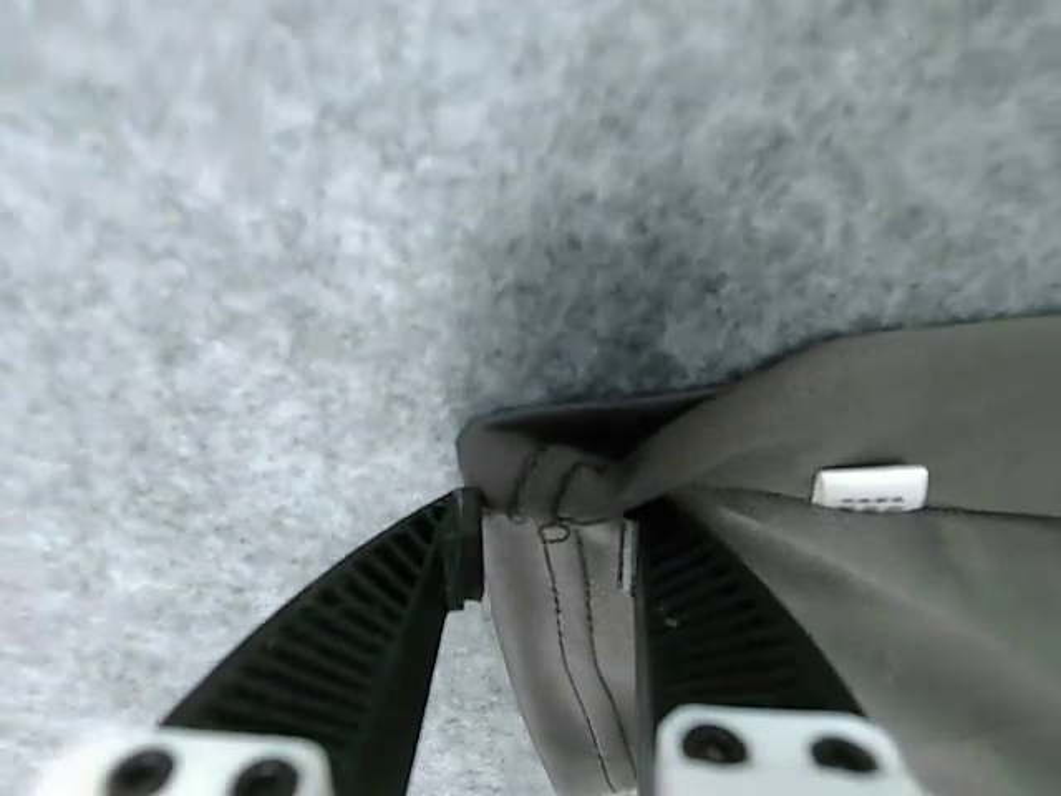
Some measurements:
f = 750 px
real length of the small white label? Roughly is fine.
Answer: 18 mm
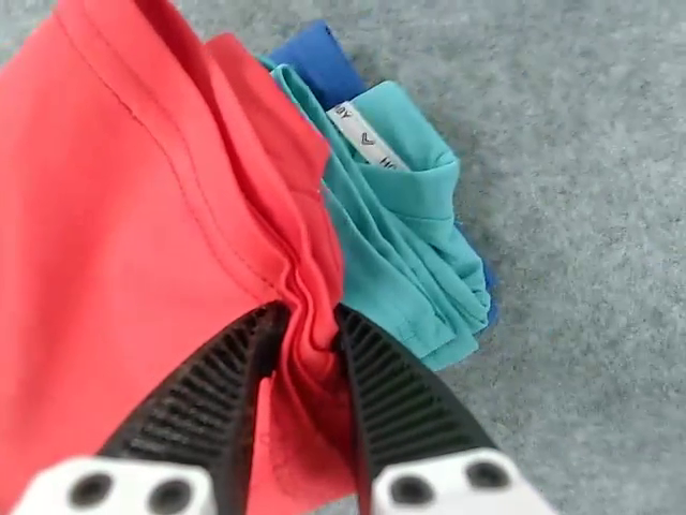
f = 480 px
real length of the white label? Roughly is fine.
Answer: 34 mm
